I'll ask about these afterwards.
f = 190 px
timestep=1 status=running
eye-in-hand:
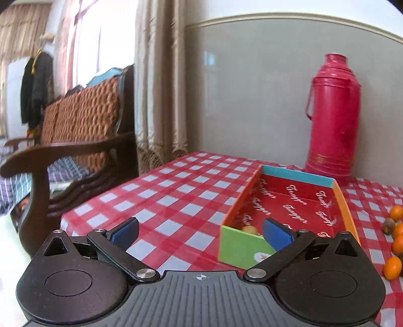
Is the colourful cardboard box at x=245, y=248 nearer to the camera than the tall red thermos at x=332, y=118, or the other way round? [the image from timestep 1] The colourful cardboard box sits closer.
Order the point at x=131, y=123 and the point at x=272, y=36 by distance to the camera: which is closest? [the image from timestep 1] The nearer one is the point at x=272, y=36.
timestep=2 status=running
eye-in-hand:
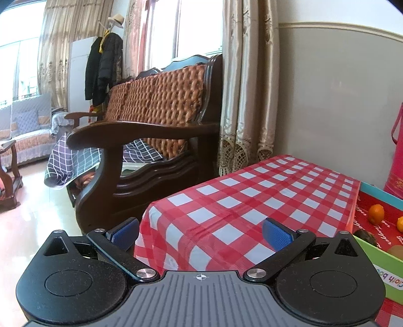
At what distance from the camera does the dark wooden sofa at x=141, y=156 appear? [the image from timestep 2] It's about 87.2 centimeters away.
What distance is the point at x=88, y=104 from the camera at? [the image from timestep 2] 218.4 centimeters from the camera.
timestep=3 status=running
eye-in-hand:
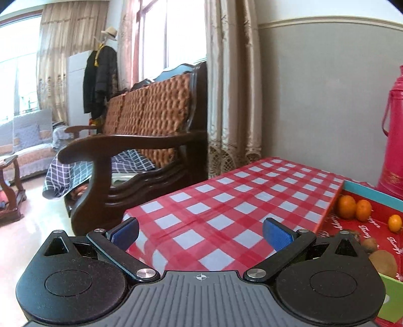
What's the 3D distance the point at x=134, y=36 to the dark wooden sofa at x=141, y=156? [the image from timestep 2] I get 140.2 centimeters.
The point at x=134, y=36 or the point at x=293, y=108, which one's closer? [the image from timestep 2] The closer one is the point at x=293, y=108.
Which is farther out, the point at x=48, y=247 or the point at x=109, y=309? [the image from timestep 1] Farther: the point at x=48, y=247
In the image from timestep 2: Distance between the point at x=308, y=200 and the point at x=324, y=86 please Approximately 45.4 centimeters.
